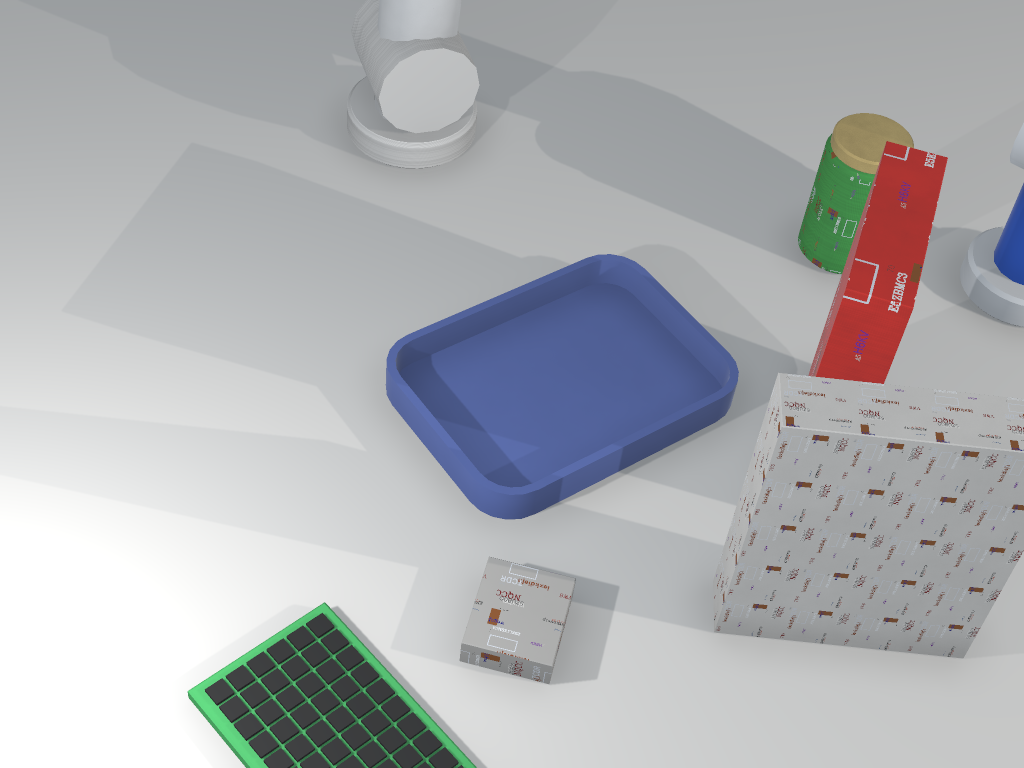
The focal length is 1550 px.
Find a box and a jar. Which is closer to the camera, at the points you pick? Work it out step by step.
Box: at (517, 620), depth ≈ 122.4 cm
Jar: at (845, 186), depth ≈ 148.1 cm
Depths: 122.4 < 148.1
Answer: box
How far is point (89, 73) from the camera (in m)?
1.68
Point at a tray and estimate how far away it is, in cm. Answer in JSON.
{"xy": [559, 384], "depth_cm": 143.0}
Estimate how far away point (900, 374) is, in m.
1.48
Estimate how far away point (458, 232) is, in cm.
156.0
